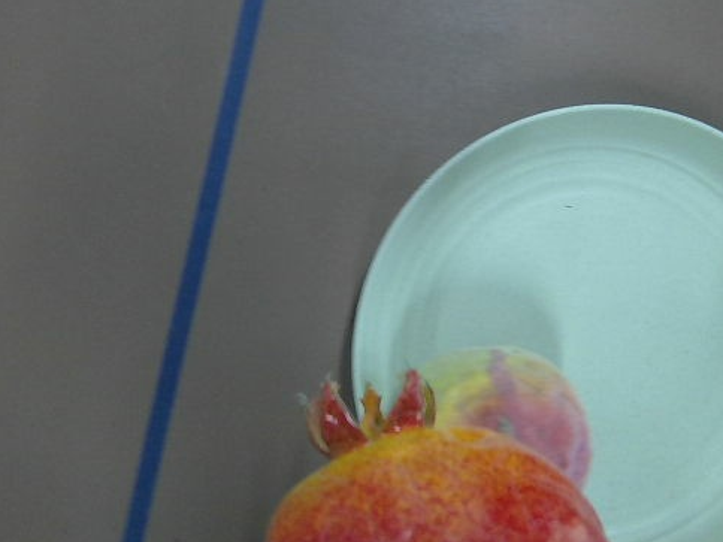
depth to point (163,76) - 344 millimetres
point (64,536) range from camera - 347 millimetres
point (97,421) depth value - 347 millimetres
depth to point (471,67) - 344 millimetres
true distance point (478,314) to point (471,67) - 125 millimetres
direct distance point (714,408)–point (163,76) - 321 millimetres
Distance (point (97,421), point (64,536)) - 58 millimetres
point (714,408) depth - 341 millimetres
